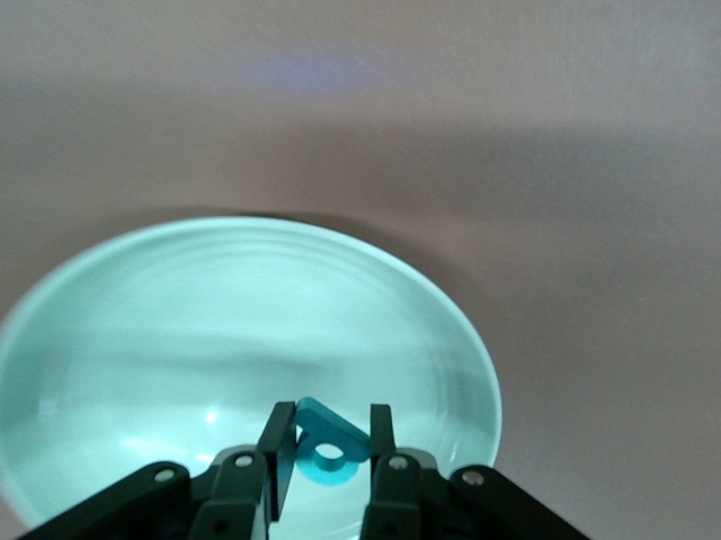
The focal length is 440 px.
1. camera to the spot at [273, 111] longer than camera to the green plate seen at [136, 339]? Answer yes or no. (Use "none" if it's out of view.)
No.
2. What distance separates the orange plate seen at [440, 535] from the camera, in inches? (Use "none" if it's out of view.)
none
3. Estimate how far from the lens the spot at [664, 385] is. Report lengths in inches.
8.3in.
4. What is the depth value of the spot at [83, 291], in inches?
5.9in.
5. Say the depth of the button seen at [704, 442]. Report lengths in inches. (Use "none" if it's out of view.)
none
